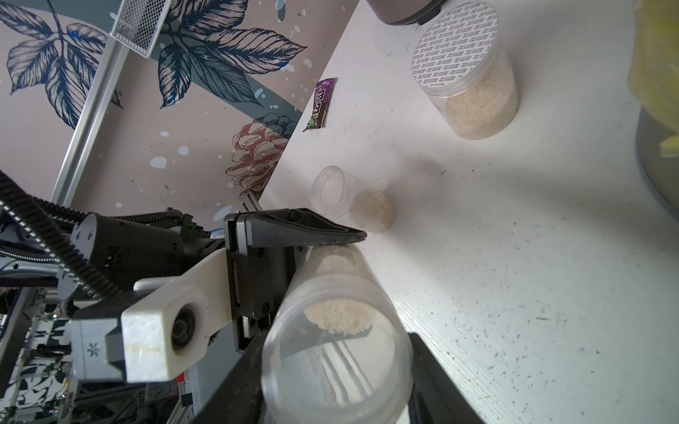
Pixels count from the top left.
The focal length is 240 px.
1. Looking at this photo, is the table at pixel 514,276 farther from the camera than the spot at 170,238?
yep
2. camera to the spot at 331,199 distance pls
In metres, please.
0.301 metres.
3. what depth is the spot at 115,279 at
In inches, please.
Close to 6.6 inches.
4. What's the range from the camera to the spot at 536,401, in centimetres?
The camera is 22.4 centimetres from the spot at 536,401.
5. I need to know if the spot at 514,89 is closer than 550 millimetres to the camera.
yep
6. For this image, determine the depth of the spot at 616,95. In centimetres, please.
Its depth is about 23.7 centimetres.
